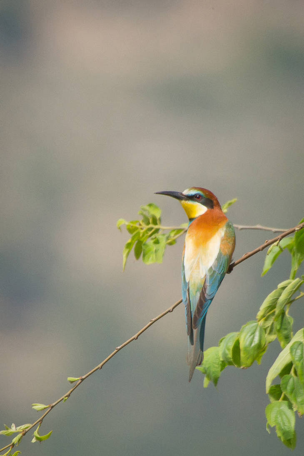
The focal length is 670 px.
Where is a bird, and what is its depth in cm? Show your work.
Location: (202, 262)
Edge pixels: (189, 381), (206, 190)
Size in the image = √((206 − 189)² + (381 − 190)²) = 192 px
Actual size ≈ 23.0 cm
Depth = focal length × actual size ÷ size in the image = 670 × 23.0 ÷ 192 = 80.3 cm
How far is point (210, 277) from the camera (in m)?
0.784
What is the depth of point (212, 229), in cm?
82.6
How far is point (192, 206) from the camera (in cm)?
88.1
